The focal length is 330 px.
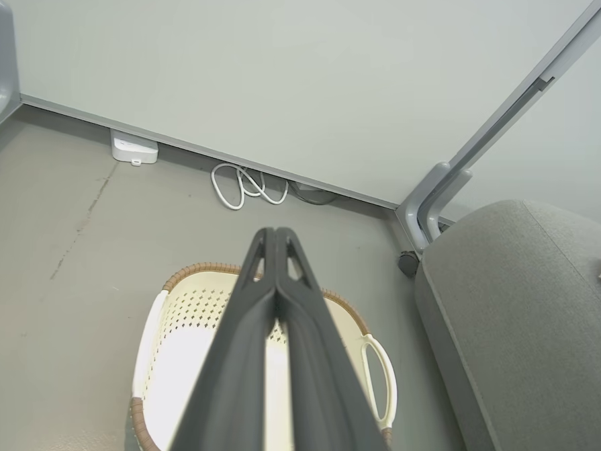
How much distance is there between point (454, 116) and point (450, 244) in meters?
0.29

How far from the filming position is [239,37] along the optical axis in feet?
1.83

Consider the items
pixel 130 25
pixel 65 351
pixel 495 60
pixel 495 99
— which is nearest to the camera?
pixel 65 351

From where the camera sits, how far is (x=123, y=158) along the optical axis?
0.69m

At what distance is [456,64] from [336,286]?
509 millimetres

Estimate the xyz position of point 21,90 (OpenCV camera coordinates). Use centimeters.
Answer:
(-53.5, -25.9, 57.5)

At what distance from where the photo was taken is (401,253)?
2.991 ft

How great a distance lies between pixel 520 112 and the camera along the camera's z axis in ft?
2.42

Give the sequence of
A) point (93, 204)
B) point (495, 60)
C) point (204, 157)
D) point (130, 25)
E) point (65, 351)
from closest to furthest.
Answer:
point (65, 351)
point (130, 25)
point (93, 204)
point (495, 60)
point (204, 157)

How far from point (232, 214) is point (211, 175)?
0.12 m

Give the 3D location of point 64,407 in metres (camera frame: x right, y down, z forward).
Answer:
(-0.289, 0.224, 0.382)

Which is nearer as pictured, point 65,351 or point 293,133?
point 65,351

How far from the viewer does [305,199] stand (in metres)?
0.88

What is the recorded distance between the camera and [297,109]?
0.67m

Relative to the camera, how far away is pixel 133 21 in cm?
51.8

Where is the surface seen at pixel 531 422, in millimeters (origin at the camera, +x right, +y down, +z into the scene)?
(303, 258, 437)

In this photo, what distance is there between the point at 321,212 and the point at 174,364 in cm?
53.1

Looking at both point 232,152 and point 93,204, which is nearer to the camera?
point 93,204

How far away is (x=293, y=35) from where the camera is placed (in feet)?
1.86

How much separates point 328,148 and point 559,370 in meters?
0.56

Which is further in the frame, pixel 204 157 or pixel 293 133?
pixel 204 157

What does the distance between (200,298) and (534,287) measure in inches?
19.10

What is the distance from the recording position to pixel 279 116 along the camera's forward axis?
26.72 inches
